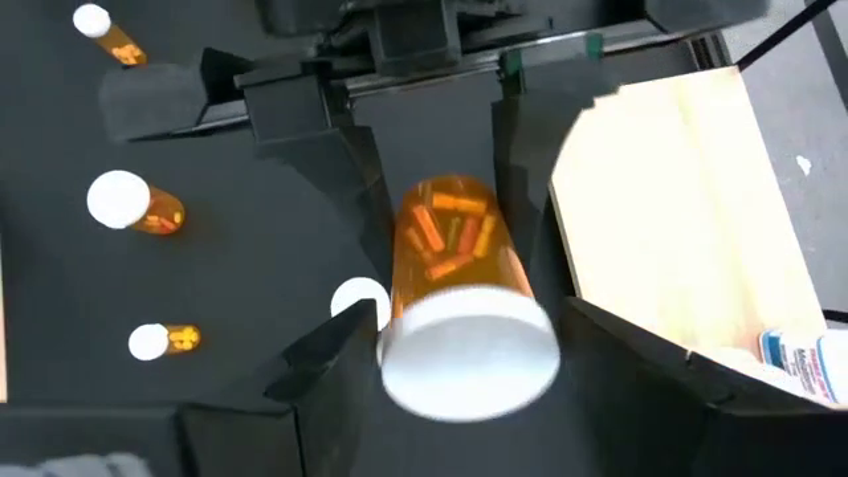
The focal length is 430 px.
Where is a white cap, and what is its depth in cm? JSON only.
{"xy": [469, 346], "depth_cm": 9.9}
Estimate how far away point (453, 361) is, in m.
0.10
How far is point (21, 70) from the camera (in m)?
0.42
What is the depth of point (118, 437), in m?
0.04
